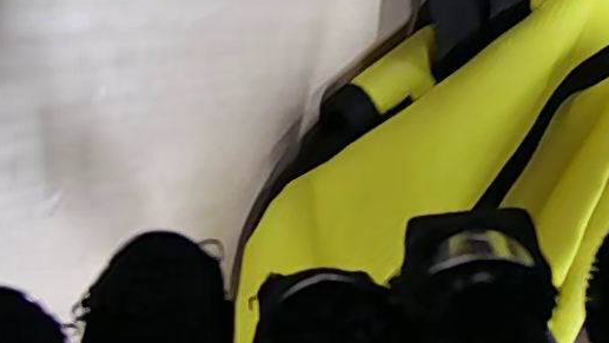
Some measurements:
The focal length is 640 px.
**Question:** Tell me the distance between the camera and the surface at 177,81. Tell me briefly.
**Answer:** Somewhere near 16.1 cm.

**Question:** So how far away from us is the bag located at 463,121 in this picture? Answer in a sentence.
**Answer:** The depth is 20.5 cm.

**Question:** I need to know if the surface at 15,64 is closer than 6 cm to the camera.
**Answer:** No.

